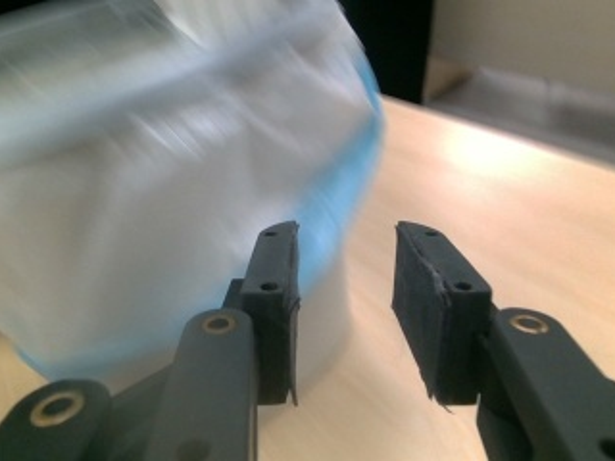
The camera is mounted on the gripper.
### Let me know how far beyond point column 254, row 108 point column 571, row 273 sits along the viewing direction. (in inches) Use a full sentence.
Relative to the camera, point column 571, row 273 is deeper than point column 254, row 108 by 8.0 inches.

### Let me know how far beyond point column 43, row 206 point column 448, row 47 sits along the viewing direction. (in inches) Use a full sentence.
Relative to the camera, point column 448, row 47 is deeper than point column 43, row 206 by 64.1 inches.

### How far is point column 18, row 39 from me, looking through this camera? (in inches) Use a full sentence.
The image puts point column 18, row 39 at a depth of 9.8 inches.

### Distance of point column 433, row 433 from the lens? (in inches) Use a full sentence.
The distance from the camera to point column 433, row 433 is 11.1 inches.

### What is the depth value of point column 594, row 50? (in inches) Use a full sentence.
The camera is separated from point column 594, row 50 by 53.5 inches.

